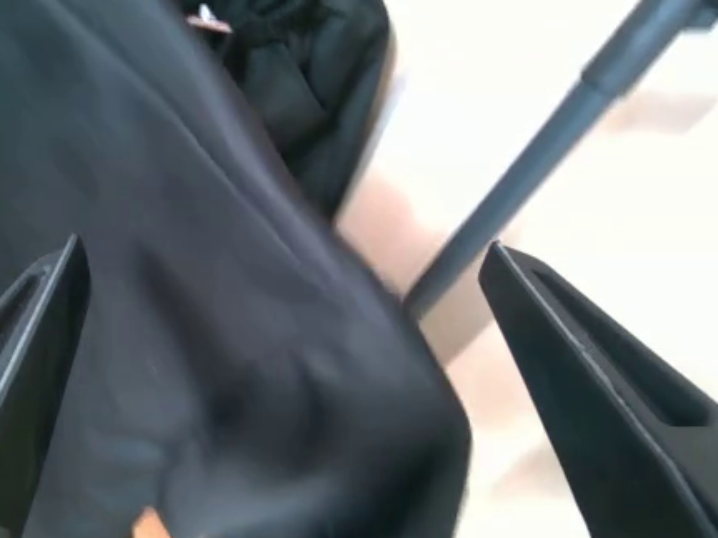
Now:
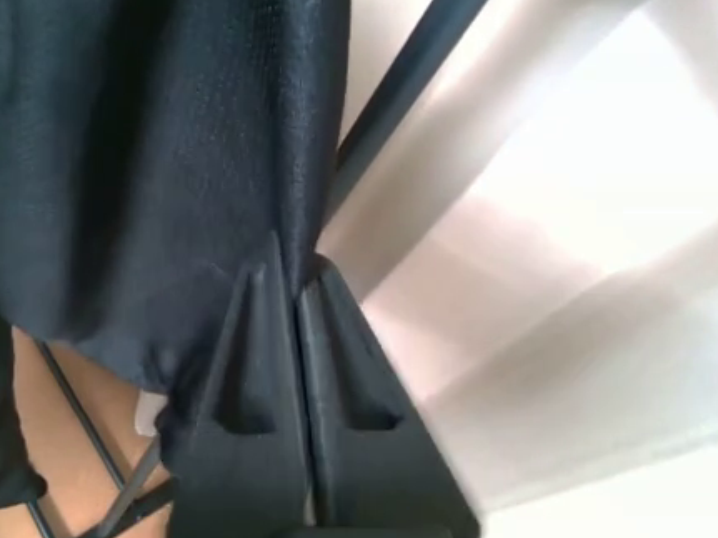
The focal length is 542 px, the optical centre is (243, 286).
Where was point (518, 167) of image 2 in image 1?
[574, 267]
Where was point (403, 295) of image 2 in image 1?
[467, 375]
